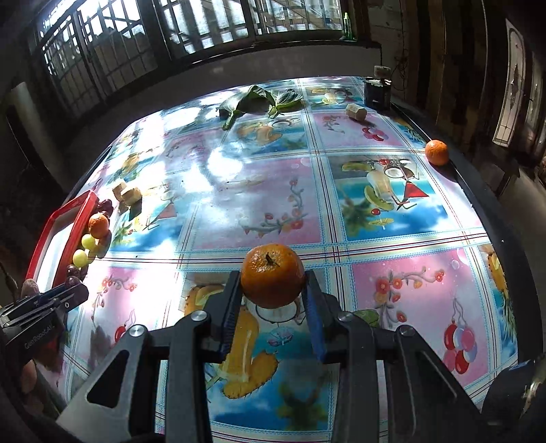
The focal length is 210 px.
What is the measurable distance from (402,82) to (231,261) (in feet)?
5.089

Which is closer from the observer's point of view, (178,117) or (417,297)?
(417,297)

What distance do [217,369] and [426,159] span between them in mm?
340

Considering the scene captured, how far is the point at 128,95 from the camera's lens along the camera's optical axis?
1.055 m

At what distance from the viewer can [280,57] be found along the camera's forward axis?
95.1cm

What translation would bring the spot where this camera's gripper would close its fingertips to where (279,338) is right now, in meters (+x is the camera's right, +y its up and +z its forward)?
(0.005, -0.045, 0.005)

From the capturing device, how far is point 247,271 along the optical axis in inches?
4.04

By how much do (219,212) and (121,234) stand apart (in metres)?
0.153

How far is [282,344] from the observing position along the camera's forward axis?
5.18 inches

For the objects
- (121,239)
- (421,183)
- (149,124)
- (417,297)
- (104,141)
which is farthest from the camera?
(104,141)

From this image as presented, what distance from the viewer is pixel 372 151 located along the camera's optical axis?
0.248m

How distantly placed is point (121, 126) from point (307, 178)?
170.5cm

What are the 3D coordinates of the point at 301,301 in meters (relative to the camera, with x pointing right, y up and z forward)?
(0.024, -0.058, 0.150)

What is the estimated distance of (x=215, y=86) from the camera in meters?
1.092

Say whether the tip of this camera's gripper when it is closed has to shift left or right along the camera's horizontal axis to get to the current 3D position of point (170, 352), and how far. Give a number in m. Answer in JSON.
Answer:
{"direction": "left", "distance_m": 0.032}

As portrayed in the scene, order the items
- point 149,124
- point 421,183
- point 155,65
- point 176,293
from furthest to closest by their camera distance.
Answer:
point 155,65, point 149,124, point 421,183, point 176,293

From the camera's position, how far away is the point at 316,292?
0.293 ft

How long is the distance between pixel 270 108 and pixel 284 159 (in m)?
0.210

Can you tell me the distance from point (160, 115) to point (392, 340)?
2.340ft

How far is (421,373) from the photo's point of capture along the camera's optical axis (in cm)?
4.4

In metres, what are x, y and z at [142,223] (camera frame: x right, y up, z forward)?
(-0.168, 0.002, 0.240)

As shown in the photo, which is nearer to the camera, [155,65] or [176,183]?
[176,183]

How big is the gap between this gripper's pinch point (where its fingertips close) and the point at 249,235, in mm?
76

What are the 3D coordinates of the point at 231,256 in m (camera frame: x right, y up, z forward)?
(-0.035, -0.029, 0.186)

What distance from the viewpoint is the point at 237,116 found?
39.3 centimetres

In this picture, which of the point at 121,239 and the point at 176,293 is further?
the point at 121,239

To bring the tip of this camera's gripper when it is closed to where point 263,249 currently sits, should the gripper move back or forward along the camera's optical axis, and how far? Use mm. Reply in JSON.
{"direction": "back", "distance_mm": 19}
